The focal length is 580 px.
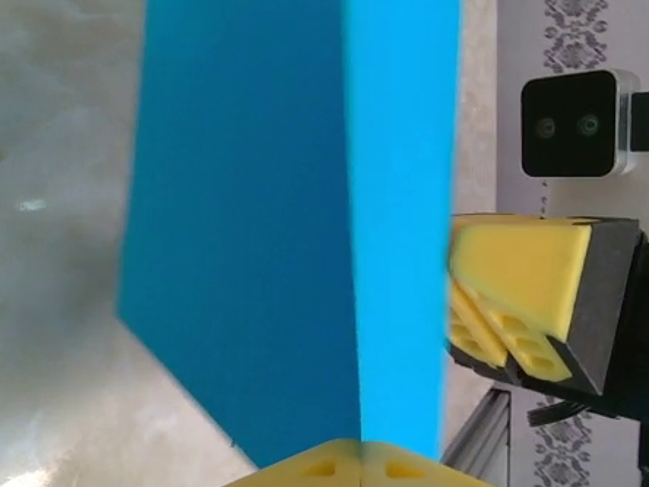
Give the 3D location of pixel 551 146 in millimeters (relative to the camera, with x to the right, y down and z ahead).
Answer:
(87, -37, 216)

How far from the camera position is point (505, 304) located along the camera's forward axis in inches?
5.97

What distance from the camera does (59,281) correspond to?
17.6 centimetres

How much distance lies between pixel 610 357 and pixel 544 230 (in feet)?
0.210

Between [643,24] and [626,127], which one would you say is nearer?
[626,127]

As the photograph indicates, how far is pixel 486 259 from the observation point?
0.504 ft

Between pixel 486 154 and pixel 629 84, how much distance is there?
41.0cm

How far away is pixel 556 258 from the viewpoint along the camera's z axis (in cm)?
15.0

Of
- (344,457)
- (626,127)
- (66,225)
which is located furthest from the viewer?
(626,127)

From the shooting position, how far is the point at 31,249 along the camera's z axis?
0.168 metres

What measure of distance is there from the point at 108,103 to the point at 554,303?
149 mm

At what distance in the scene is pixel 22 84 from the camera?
0.538ft

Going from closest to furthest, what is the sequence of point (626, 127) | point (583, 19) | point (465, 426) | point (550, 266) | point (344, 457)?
point (344, 457), point (550, 266), point (626, 127), point (465, 426), point (583, 19)

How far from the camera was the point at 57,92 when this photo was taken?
0.569 ft

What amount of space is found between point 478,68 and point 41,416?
1.682 feet

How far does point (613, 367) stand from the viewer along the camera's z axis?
0.601 ft

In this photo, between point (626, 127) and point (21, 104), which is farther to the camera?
point (626, 127)

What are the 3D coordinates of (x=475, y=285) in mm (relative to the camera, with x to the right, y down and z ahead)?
(41, 11, 153)

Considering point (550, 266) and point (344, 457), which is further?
point (550, 266)

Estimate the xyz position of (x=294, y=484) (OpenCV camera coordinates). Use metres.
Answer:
(-0.004, 0.031, 0.074)

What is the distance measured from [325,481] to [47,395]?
13.0 centimetres

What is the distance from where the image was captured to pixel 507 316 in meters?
0.160
